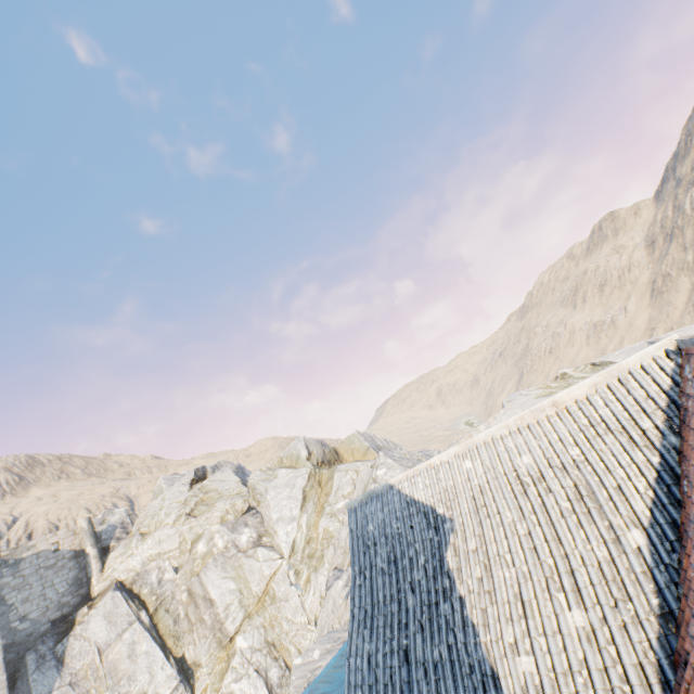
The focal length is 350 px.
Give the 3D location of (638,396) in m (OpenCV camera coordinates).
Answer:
(4.62, 0.78, 5.51)

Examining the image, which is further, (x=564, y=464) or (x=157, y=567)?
(x=157, y=567)

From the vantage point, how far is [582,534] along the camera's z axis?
5199 mm

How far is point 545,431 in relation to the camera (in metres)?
6.35

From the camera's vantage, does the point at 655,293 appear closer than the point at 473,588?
No

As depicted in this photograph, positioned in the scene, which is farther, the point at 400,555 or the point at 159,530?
the point at 159,530

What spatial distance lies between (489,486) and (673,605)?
2.76 meters

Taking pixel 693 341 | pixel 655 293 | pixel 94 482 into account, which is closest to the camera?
pixel 693 341

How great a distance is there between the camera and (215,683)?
23078 millimetres

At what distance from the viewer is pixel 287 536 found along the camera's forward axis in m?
26.7

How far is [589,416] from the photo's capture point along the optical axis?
592 centimetres

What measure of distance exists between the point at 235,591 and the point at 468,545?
26.0 meters

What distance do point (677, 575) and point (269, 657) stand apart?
26.8 m

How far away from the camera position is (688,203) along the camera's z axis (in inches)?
2397

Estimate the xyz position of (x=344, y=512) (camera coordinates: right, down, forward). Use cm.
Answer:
(-22, 1316, 2761)

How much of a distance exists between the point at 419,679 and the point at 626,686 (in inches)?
120

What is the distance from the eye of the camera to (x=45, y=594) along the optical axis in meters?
25.9

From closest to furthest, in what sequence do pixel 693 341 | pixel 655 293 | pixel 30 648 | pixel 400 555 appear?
pixel 693 341 < pixel 400 555 < pixel 30 648 < pixel 655 293

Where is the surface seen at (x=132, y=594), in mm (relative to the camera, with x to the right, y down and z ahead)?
(-16838, 19481, 27281)

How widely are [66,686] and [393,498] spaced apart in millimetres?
30543

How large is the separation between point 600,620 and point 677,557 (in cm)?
126

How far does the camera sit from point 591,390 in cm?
613

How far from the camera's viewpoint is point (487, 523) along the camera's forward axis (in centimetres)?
634
